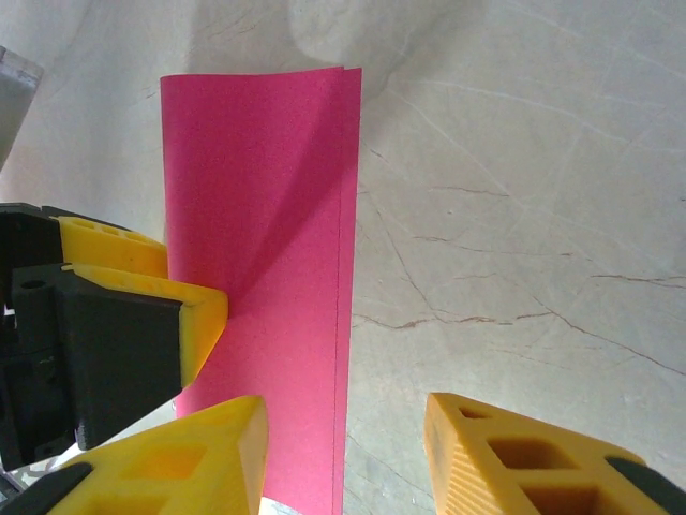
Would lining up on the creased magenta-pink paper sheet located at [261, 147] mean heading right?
no
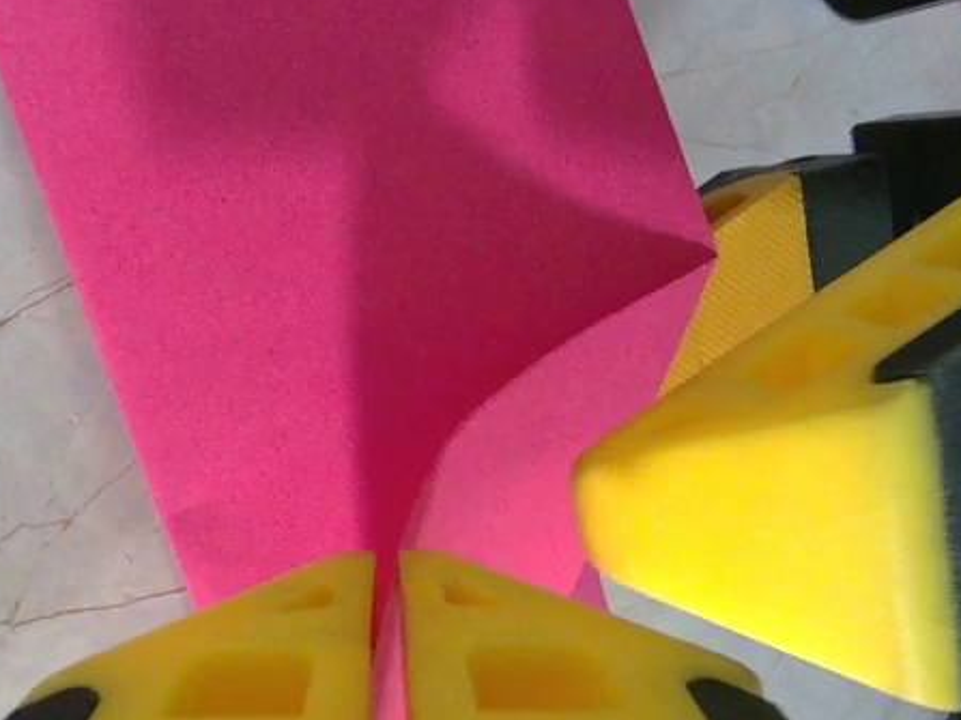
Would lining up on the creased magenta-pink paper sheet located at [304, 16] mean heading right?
no
